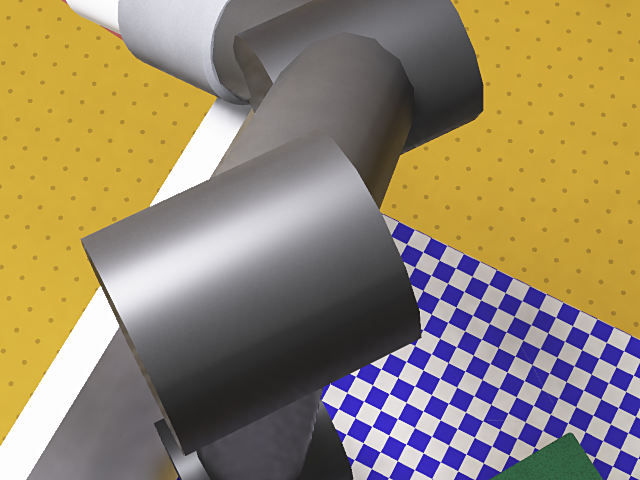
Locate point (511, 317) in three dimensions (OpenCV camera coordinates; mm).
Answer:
(142, 57, 1071)

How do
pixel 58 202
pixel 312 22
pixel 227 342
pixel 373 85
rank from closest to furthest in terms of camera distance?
pixel 227 342, pixel 373 85, pixel 312 22, pixel 58 202

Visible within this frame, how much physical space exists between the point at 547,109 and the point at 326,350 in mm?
1466

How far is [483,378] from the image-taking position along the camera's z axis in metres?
1.054

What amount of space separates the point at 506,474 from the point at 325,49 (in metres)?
0.450

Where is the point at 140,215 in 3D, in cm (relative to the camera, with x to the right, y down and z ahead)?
(-6.2, -0.8, 49.6)

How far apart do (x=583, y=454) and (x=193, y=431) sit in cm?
57.3

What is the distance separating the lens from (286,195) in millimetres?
480

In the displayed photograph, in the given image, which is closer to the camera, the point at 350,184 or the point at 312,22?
the point at 350,184

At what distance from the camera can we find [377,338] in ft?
1.607

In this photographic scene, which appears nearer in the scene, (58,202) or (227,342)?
(227,342)

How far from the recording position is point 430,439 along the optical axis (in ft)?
3.403

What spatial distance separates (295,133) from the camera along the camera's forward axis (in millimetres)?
555

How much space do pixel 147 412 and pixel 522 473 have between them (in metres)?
0.270

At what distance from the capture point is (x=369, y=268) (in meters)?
0.477

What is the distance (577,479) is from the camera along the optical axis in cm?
99.3

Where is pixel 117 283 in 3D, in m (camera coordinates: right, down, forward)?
(-0.065, 0.014, 0.468)

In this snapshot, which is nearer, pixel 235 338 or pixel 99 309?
pixel 235 338

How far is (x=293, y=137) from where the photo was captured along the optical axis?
551 mm

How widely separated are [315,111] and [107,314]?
22.4 cm

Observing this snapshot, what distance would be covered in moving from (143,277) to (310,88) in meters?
0.156

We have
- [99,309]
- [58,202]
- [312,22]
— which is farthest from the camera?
[58,202]

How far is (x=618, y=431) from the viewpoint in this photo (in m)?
1.040
